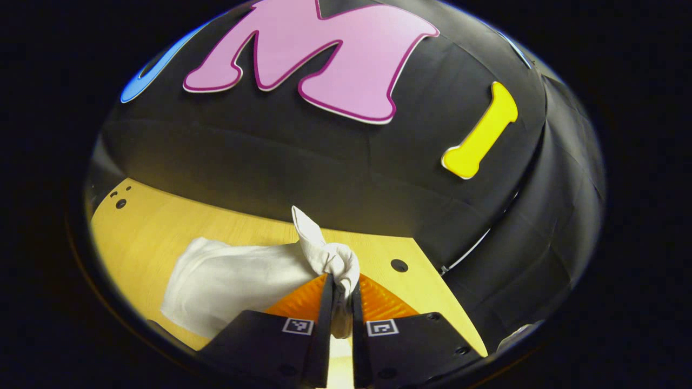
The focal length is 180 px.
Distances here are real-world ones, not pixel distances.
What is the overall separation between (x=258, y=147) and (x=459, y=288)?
2.749 ft

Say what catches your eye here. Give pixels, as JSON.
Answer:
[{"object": "trousers", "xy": [227, 281]}]

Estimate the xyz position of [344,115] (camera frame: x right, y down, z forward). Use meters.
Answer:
(-0.003, -0.146, 0.242)

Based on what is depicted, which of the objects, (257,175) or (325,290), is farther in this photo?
(257,175)

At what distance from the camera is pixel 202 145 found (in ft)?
0.74

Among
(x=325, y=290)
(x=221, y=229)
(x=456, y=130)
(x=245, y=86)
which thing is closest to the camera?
(x=325, y=290)

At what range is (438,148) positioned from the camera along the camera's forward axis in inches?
11.97

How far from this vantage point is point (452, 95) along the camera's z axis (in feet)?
0.72

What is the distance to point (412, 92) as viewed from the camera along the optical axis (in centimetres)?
22.0

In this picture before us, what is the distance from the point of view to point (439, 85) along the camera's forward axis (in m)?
0.21

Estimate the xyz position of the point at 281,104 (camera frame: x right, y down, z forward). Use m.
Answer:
(-0.099, -0.162, 0.215)

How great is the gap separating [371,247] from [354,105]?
0.40m

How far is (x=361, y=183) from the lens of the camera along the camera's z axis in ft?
1.13

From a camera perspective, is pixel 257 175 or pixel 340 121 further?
pixel 257 175

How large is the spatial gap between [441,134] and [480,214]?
0.44 metres

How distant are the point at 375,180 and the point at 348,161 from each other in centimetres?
7.6

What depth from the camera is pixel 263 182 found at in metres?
0.32

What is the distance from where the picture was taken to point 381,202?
0.40 meters
